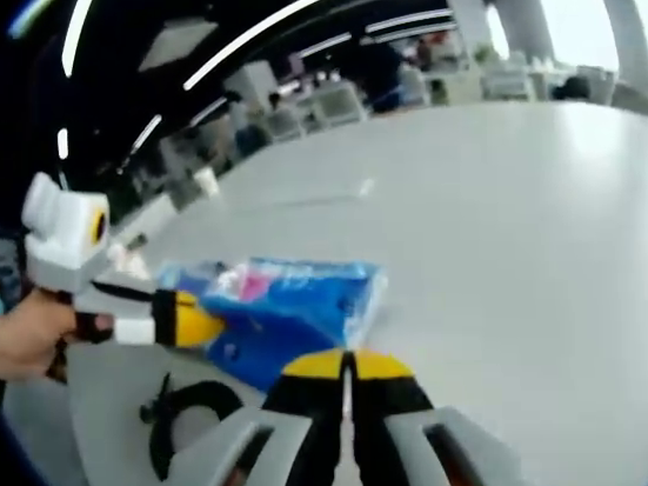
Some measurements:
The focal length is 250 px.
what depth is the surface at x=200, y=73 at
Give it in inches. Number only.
132.4
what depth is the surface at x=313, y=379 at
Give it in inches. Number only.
3.2
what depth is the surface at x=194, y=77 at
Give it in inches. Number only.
133.5
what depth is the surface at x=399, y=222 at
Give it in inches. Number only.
10.4
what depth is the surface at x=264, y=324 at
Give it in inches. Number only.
6.6
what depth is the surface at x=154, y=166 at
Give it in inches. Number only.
156.5
